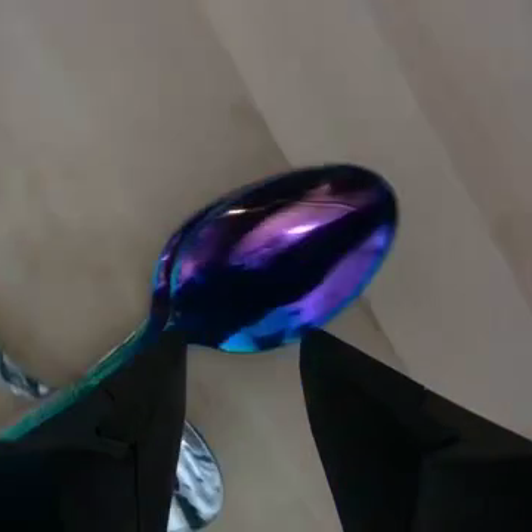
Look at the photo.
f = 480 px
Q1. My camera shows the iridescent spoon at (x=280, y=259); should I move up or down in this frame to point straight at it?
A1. Up.

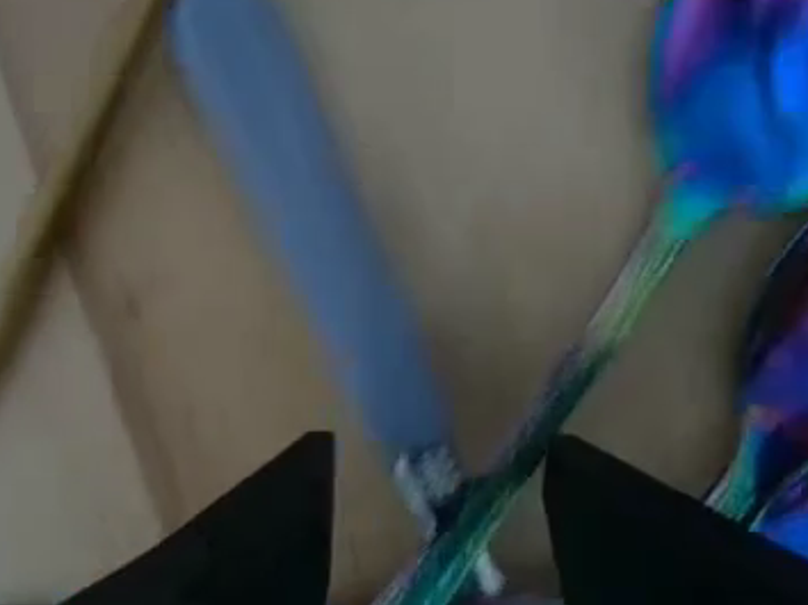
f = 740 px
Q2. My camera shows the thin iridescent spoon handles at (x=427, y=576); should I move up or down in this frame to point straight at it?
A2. Down.

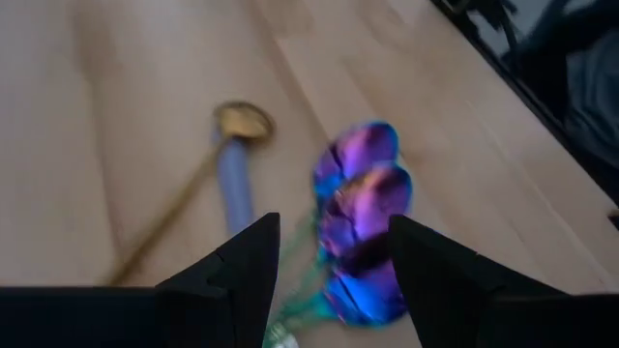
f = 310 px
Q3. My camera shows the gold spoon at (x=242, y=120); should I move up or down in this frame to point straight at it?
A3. Up.

